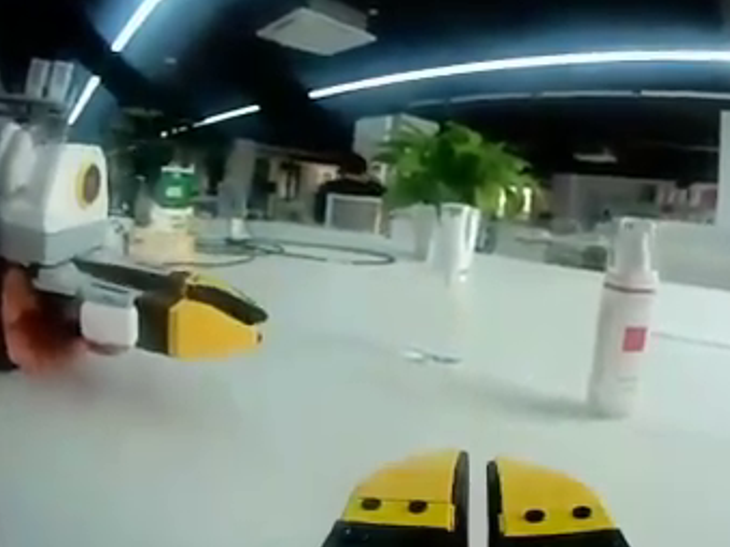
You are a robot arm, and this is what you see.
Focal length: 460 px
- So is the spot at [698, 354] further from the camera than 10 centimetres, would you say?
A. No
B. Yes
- B.
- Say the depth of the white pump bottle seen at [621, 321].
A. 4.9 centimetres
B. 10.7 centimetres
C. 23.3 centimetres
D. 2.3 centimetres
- C.
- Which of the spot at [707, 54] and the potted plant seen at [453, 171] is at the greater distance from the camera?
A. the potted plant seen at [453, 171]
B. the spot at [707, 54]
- B.
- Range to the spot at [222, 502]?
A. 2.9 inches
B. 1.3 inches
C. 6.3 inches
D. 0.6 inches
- C.
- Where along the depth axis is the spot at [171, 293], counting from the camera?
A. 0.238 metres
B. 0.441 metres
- A.
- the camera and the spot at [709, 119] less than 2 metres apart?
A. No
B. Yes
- A.
